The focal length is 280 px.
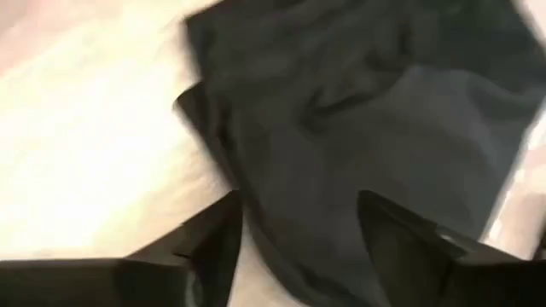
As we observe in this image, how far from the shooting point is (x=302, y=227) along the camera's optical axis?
204 mm

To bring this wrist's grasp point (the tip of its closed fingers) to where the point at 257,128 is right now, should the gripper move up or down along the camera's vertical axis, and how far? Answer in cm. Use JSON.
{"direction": "up", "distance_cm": 4.0}

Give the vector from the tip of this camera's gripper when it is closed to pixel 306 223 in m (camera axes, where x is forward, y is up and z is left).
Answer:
(0.096, -0.031, -0.013)

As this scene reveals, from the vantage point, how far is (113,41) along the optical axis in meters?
0.178

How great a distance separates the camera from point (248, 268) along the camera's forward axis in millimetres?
194

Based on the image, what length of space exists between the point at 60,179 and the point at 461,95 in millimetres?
344

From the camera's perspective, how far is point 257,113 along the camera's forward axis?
202 millimetres

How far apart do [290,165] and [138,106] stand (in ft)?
0.366

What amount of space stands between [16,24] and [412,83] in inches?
11.67

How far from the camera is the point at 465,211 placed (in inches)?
10.32

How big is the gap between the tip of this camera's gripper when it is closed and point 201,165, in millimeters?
102

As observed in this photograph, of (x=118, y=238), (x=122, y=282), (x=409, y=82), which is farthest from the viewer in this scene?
(x=409, y=82)

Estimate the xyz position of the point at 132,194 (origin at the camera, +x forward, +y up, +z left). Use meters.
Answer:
(0.173, -0.024, 0.090)

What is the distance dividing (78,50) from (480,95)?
35.7cm

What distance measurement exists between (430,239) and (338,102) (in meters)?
0.177

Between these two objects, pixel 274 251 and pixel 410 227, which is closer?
pixel 410 227

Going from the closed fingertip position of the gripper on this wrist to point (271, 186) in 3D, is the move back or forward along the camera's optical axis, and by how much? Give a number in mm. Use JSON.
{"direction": "forward", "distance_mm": 89}

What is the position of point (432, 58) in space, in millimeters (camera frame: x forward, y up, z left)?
(270, 97, -155)

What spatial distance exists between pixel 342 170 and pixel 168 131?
134 mm

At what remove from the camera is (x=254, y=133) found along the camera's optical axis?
20.0 cm

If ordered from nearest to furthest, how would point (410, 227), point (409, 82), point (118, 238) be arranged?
1. point (410, 227)
2. point (118, 238)
3. point (409, 82)

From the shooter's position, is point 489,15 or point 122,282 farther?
point 489,15

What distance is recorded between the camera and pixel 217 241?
0.073 m

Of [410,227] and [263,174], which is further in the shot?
[263,174]

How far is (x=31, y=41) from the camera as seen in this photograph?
0.162 m

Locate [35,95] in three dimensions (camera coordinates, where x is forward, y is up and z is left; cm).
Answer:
(16.0, 3.6, 14.1)

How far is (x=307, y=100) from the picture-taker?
219mm
